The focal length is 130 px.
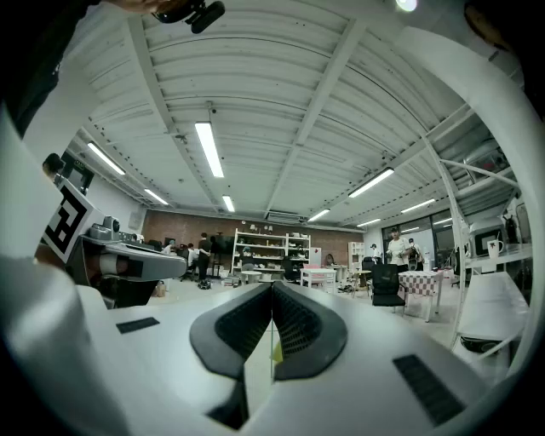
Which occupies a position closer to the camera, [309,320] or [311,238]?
[309,320]

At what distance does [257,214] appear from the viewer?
4842mm

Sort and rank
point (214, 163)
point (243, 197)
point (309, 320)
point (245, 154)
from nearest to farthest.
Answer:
point (309, 320), point (214, 163), point (245, 154), point (243, 197)

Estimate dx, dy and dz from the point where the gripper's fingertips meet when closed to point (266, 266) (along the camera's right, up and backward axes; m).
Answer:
(-0.221, -1.666, -4.336)

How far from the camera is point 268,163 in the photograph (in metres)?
2.419

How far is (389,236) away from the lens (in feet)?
13.244

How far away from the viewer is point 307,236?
4.906 m

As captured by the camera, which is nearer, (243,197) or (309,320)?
(309,320)

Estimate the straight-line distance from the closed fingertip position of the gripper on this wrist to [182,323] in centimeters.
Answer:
7.2

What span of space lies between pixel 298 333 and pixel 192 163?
3157 millimetres

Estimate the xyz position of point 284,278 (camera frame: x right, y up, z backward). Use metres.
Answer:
(0.401, -2.048, -4.219)

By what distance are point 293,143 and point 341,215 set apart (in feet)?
13.065

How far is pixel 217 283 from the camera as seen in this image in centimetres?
372.3

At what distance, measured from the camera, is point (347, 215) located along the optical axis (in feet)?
15.518

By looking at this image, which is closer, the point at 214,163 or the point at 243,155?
the point at 214,163

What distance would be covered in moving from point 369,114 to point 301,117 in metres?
0.933

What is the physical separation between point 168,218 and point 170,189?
1.524 meters

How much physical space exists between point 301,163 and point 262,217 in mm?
2904

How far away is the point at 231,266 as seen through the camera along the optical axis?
4369mm

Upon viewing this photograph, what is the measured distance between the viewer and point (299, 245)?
4.829 metres

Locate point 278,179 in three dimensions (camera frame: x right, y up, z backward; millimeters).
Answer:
(123, 879, -2739)

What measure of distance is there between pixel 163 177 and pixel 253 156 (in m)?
2.737

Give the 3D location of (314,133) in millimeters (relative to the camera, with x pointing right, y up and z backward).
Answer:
(620, 1291, -1665)

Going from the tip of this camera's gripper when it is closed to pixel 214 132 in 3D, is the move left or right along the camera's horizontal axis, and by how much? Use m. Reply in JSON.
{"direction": "left", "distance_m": 0.935}

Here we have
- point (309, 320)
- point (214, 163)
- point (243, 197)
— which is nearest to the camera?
point (309, 320)

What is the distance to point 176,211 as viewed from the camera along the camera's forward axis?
14.371 ft

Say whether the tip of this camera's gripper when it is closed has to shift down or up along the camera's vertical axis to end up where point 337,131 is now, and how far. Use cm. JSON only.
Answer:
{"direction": "up", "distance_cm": 134.8}
